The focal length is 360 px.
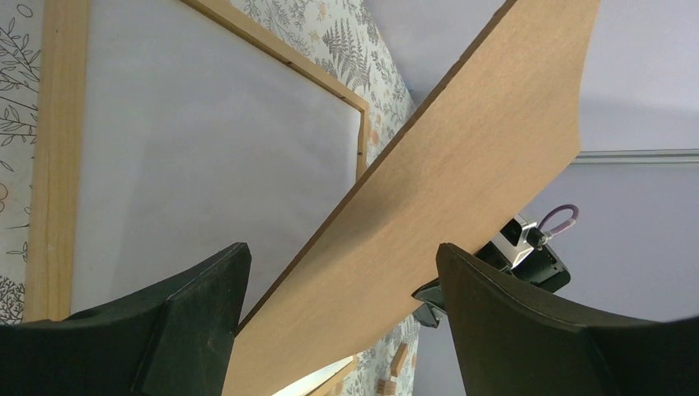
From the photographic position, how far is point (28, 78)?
190 mm

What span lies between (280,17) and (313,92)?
94 mm

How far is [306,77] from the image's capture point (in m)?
0.427

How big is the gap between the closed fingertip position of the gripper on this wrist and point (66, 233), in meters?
0.175

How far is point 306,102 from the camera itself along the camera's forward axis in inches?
16.85

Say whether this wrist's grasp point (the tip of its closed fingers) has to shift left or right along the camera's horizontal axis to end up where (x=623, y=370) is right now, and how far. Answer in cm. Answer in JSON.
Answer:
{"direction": "right", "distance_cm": 4.4}

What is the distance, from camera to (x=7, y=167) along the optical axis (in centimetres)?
18.3

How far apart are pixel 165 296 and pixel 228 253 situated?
0.128 ft

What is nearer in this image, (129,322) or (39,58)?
(129,322)

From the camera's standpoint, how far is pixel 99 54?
8.67 inches

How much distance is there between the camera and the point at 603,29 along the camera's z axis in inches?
21.40

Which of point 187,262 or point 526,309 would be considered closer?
point 526,309

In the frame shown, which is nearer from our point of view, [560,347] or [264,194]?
[560,347]

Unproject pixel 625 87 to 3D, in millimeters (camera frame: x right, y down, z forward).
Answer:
(521, -218, 666)

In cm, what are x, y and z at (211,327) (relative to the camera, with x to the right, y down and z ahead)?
(-4.1, 3.7, 10.3)

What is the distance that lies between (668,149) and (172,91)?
3.557 ft

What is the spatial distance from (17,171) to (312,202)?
292 millimetres

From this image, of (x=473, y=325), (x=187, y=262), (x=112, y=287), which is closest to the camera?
(x=473, y=325)

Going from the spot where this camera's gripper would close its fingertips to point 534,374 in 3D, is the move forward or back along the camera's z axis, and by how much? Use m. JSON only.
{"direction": "back", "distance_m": 0.076}

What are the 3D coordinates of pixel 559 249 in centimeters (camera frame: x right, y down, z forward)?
(54.4, 12.5, 92.0)

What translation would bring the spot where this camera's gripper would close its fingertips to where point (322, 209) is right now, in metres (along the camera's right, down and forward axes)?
(-0.036, -0.008, 0.322)

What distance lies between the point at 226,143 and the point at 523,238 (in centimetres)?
36.4

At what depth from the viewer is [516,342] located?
0.081 meters

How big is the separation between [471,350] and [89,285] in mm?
230

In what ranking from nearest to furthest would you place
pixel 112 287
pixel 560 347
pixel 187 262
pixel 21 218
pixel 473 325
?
pixel 560 347, pixel 473 325, pixel 21 218, pixel 112 287, pixel 187 262

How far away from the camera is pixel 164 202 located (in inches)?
10.41

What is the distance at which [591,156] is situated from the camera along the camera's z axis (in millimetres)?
935
